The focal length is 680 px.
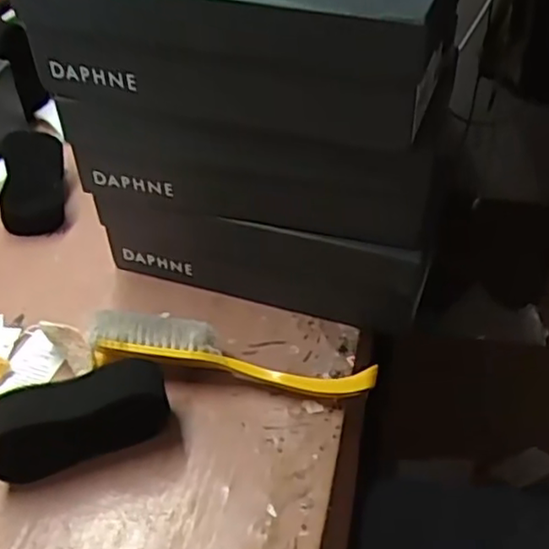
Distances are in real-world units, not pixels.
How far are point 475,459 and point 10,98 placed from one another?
0.866 metres

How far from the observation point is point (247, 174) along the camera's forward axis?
1.719ft

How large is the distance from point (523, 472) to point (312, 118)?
869 millimetres

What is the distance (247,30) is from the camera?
433 mm

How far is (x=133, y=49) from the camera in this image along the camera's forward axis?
18.66 inches

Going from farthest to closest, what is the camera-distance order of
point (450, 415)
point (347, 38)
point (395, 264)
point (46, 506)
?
point (450, 415), point (395, 264), point (46, 506), point (347, 38)

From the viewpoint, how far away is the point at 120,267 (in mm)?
655

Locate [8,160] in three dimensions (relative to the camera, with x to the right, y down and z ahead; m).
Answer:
(-0.277, -0.119, 0.721)

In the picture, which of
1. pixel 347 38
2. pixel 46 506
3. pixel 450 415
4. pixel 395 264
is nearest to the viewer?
pixel 347 38

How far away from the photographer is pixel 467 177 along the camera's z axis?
3.615 ft

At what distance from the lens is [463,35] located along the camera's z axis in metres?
1.022

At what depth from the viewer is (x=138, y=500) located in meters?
0.486

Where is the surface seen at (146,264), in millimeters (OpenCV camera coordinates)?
(-119, -9, 641)

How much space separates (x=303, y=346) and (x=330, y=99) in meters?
0.225

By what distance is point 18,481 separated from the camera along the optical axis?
492 millimetres

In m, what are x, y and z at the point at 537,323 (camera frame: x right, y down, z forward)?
(0.517, 0.096, 1.307)

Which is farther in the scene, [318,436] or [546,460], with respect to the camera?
[546,460]

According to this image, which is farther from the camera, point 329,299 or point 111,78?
point 329,299

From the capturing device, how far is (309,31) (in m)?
0.430

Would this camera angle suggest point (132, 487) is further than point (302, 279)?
No

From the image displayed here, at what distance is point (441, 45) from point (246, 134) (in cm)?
16.3

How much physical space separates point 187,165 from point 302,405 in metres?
0.210
